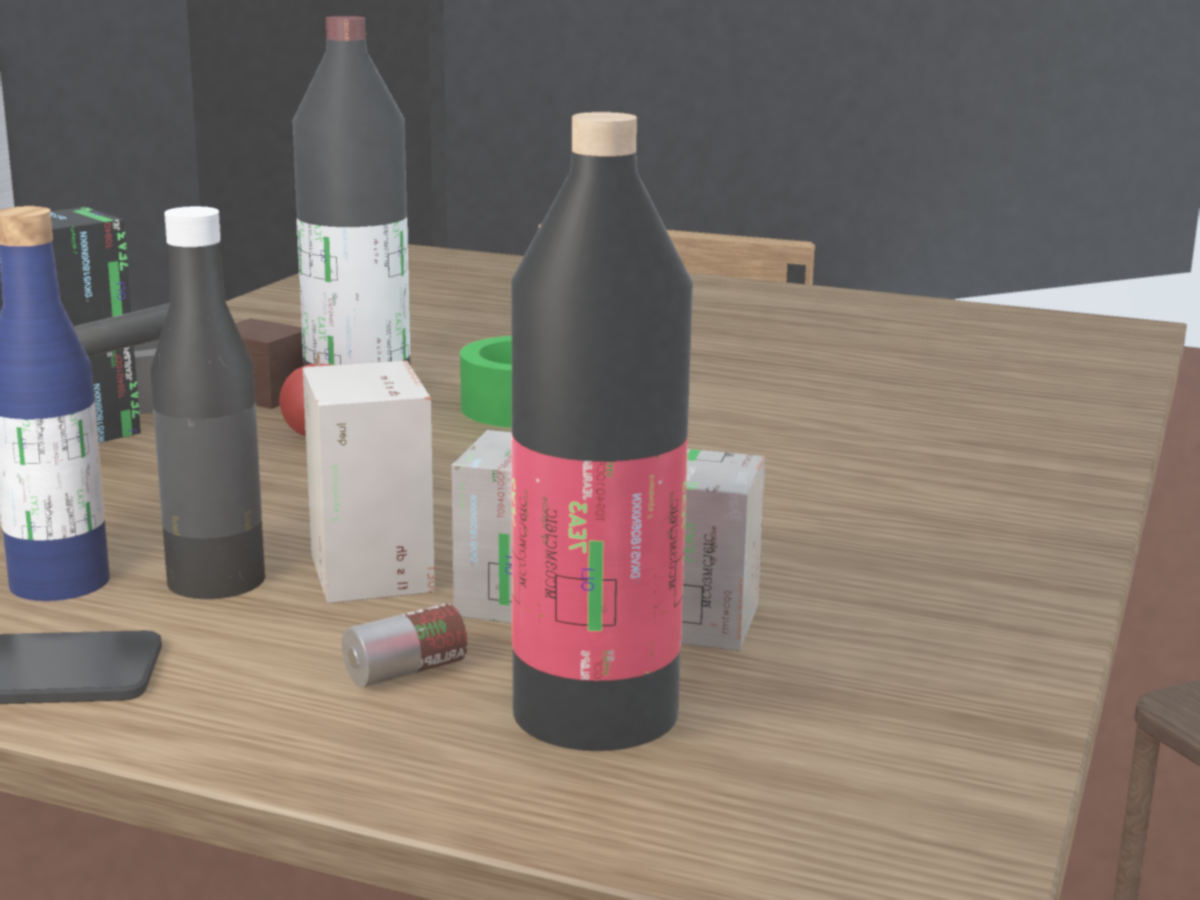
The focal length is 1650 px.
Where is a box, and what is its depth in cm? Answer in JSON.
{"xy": [369, 480], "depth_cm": 98.2}
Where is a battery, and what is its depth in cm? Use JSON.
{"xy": [404, 644], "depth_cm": 89.2}
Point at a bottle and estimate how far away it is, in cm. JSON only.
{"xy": [46, 426], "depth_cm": 96.3}
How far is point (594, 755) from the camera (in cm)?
83.1
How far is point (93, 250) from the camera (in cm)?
123.0
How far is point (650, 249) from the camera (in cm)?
77.1
